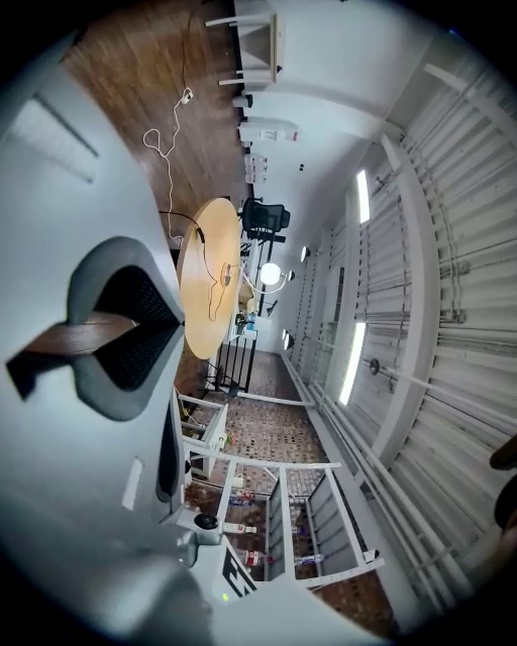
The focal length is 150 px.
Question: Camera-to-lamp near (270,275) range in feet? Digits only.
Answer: 3.0

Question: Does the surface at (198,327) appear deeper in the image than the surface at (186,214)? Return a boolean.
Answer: False

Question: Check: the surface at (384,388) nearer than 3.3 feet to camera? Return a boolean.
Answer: False

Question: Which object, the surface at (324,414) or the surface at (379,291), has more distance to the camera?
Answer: surface at (324,414)

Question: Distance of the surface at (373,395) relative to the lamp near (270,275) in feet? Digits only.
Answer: 8.3

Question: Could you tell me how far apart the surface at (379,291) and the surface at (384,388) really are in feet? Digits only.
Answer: 5.4

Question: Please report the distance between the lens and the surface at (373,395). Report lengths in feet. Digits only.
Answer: 6.5

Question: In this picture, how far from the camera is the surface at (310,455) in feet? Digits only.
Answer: 6.0

